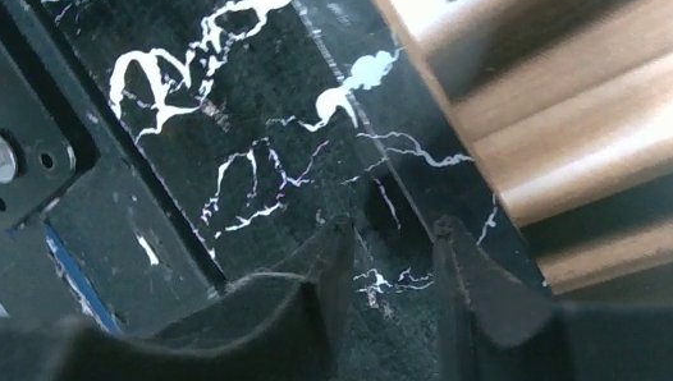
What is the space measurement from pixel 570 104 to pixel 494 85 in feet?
0.06

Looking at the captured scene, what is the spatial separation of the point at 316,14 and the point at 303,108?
2.7 centimetres

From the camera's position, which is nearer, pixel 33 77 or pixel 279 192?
pixel 279 192

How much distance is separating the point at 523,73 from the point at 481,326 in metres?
0.07

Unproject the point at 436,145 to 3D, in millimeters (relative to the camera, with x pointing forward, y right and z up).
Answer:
(144, 27, 12)

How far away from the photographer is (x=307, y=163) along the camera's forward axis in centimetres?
16.7

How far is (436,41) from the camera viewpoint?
0.13m

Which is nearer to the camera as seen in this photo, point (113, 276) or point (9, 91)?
point (9, 91)

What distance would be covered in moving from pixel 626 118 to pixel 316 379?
84 mm

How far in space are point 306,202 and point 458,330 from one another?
10.2 centimetres

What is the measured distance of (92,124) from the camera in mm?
211

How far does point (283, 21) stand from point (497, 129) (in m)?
0.07

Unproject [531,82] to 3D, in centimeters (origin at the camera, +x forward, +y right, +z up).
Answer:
(12.2, 4.5, 2.5)

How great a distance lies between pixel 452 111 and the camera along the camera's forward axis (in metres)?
0.14

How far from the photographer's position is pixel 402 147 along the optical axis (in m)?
0.15

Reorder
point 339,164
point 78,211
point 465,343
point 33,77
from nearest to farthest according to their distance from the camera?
point 465,343, point 339,164, point 33,77, point 78,211

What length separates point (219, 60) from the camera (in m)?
0.17

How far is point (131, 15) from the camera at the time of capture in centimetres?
18.0

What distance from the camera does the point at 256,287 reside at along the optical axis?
97 millimetres

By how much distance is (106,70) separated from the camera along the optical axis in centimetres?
19.4

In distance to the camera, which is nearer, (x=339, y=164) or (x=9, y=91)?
(x=339, y=164)

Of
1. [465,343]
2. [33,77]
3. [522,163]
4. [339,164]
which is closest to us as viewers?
[465,343]

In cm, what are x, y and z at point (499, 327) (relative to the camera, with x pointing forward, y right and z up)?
(7.2, 2.2, -1.8)
